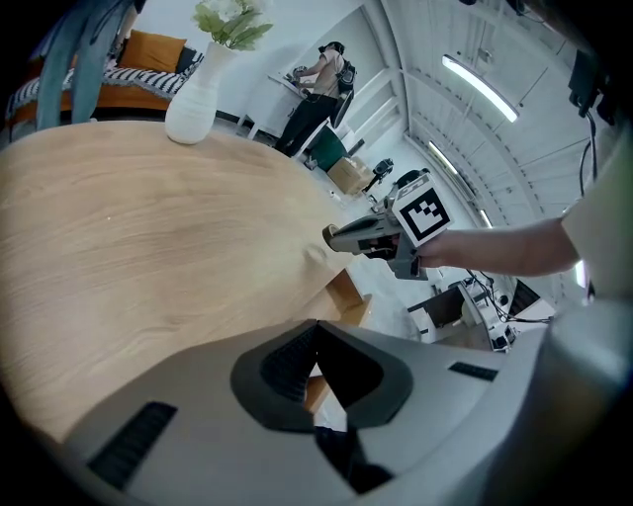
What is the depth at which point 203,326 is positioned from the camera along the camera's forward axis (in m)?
0.116

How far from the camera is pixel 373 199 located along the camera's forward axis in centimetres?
547.3

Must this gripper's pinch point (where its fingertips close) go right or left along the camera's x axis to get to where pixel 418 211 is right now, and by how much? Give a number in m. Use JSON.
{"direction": "right", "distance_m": 0.121}

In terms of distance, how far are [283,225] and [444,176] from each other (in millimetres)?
6222

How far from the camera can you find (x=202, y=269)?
144 millimetres

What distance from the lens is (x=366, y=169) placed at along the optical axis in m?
2.724

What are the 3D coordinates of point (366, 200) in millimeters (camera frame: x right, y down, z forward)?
(1485, -1495, 4159)

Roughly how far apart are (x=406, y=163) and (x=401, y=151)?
19.50 inches

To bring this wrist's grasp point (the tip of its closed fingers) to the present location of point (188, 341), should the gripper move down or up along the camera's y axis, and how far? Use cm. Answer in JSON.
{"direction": "down", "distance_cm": 2.9}

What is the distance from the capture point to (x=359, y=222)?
0.883 feet

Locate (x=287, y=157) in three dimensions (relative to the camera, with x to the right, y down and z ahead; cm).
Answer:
(-11.1, -36.2, 52.1)

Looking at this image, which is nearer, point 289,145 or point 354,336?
point 354,336

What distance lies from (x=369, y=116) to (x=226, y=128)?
3493mm

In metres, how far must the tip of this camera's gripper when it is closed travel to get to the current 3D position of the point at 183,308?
0.136

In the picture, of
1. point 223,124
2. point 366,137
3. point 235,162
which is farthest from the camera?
point 366,137

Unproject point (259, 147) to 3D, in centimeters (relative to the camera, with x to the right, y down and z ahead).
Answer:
(-18.3, -33.6, 41.4)

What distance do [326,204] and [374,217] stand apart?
10.52 inches

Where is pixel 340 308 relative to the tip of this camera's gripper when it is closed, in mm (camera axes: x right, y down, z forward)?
(67, 123, 323)

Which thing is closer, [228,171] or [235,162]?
[228,171]

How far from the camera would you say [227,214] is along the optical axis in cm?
20.7

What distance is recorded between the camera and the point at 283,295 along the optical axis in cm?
19.9

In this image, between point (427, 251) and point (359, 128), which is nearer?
point (427, 251)

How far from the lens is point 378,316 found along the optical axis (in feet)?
3.948

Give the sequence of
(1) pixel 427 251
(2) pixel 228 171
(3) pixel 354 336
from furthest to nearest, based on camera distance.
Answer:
(2) pixel 228 171 > (1) pixel 427 251 > (3) pixel 354 336

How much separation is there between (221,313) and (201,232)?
0.345 ft

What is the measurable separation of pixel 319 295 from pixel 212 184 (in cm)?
35.8

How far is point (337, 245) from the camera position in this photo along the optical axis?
262mm
